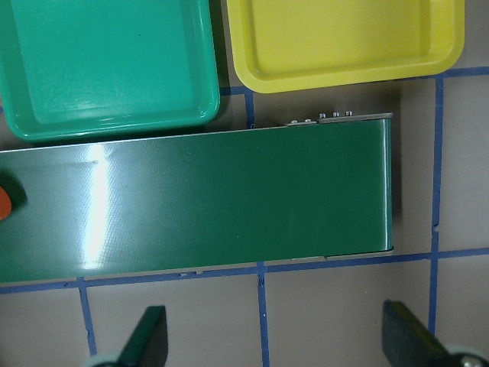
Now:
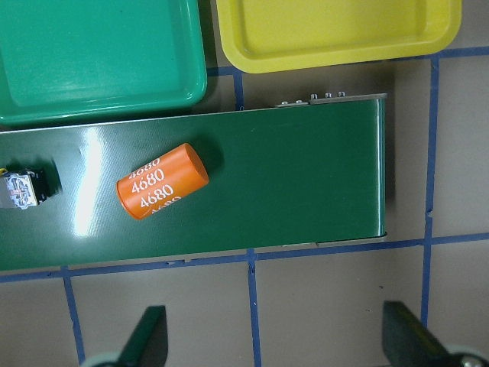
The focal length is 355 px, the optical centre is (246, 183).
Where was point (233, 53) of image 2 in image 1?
[245, 74]
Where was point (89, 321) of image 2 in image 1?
[102, 330]
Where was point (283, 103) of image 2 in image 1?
[293, 122]
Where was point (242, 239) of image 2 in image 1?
[253, 252]
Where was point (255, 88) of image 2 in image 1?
[265, 106]
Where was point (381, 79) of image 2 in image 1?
[387, 98]
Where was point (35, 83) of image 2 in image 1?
[57, 102]
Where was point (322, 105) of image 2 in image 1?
[330, 125]
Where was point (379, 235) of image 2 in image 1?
[386, 249]
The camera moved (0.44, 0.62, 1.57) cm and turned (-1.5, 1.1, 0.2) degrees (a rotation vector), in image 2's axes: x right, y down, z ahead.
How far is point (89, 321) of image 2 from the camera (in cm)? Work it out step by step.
In image 1: (102, 330)
Lens distortion: small
With the camera's turn undone = (102, 330) rotated by (1.5, -1.1, -0.2) degrees = (96, 321)
Shift in x = 96 − 89 = 7 px, too small to triangulate
Depth by eye ≈ 48.4 cm
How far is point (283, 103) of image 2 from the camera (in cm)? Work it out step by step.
In image 1: (293, 122)
Lens distortion: small
With the camera's turn undone = (293, 122) rotated by (1.5, -1.1, -0.2) degrees = (286, 112)
Shift in y = 112 − 103 = 9 px, too small to triangulate
Depth by eye ≈ 36.7 cm
